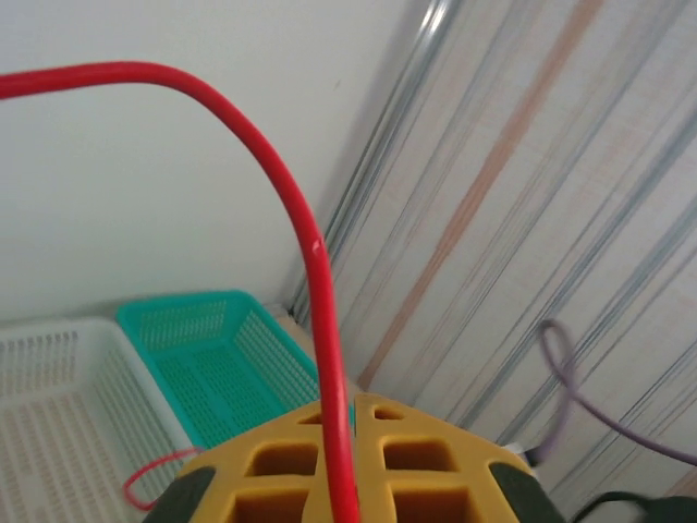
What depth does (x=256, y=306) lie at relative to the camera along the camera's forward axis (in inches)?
32.37

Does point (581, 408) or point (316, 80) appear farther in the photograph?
point (316, 80)

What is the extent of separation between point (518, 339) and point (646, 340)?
0.191 metres

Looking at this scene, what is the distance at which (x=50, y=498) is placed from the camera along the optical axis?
1.605 feet

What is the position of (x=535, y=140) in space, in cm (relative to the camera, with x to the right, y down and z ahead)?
(33.1, -20.5, 73.0)

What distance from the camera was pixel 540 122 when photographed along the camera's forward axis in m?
0.723

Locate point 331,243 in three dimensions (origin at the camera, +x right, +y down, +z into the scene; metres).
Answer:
(-0.029, -0.036, 0.997)

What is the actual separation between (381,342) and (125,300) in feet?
1.730

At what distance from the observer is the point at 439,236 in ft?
2.792

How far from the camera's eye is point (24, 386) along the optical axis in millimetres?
572

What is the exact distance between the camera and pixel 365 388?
3.223ft

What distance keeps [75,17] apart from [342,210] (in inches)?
23.38

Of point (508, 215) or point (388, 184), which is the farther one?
point (388, 184)

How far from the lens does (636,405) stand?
65.7 cm

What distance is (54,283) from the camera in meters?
0.669

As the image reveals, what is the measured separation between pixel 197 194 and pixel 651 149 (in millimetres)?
733

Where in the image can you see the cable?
[294, 207]

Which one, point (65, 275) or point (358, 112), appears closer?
point (65, 275)
